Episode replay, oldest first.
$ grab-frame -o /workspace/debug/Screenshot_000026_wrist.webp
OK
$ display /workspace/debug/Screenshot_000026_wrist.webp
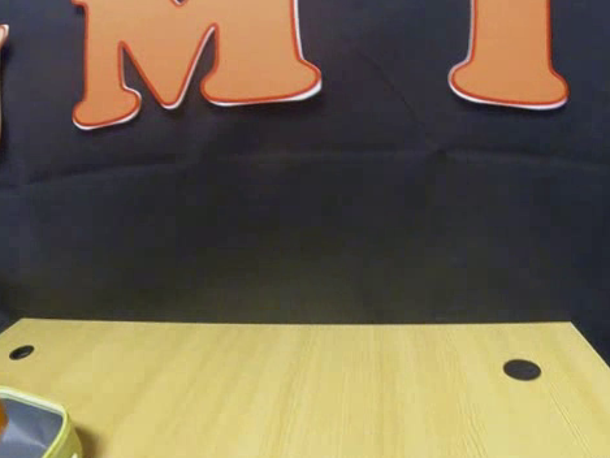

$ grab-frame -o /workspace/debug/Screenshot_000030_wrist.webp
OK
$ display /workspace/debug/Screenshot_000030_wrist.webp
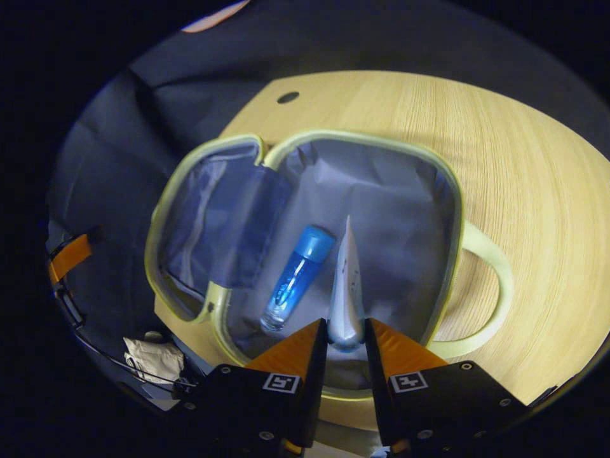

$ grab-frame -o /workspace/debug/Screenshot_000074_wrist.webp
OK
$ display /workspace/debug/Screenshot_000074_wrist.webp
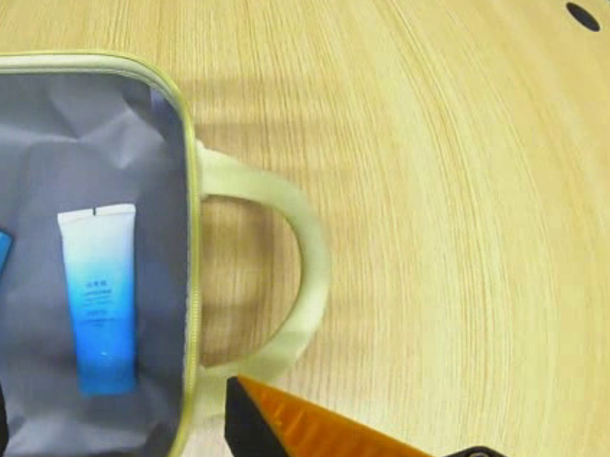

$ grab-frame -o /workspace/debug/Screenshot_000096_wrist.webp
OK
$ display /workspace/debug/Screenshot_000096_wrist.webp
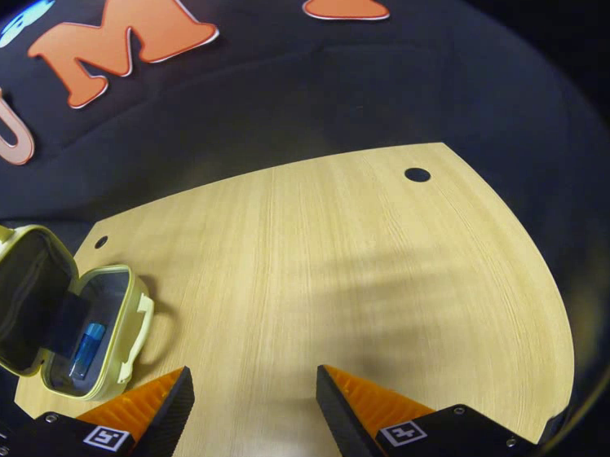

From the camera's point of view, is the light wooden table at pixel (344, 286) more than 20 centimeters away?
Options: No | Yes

Yes

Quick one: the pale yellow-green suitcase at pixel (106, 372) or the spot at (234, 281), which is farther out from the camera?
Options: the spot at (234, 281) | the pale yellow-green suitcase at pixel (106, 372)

the spot at (234, 281)

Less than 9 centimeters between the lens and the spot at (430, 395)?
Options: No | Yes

No

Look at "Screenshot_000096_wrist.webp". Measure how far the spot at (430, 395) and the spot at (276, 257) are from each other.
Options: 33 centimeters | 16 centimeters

33 centimeters

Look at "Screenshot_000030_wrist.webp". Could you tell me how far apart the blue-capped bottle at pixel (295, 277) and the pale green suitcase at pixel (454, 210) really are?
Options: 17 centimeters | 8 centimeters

17 centimeters

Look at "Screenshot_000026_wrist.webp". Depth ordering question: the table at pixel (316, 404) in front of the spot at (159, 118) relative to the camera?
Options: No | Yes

Yes

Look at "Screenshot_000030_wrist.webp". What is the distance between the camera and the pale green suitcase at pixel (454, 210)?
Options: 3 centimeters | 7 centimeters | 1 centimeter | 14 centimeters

14 centimeters

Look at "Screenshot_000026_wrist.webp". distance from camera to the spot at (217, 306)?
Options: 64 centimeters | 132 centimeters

64 centimeters

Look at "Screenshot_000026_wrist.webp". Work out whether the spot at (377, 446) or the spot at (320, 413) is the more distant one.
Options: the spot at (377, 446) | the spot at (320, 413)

the spot at (320, 413)

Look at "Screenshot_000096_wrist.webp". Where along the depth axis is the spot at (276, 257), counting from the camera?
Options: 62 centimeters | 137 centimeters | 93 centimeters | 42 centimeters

42 centimeters

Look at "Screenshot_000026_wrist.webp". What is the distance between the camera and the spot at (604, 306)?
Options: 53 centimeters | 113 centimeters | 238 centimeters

53 centimeters

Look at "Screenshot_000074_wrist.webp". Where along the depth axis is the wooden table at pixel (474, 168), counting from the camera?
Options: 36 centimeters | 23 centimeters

36 centimeters

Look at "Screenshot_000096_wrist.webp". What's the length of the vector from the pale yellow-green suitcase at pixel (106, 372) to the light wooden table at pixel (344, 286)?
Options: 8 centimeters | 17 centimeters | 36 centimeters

36 centimeters

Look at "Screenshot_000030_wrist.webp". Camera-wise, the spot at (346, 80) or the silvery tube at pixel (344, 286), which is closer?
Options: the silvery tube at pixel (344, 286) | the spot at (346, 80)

the silvery tube at pixel (344, 286)

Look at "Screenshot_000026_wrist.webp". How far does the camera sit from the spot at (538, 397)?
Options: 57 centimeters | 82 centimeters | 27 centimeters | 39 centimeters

39 centimeters

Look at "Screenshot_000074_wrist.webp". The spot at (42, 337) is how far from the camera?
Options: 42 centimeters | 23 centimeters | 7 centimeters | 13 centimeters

23 centimeters

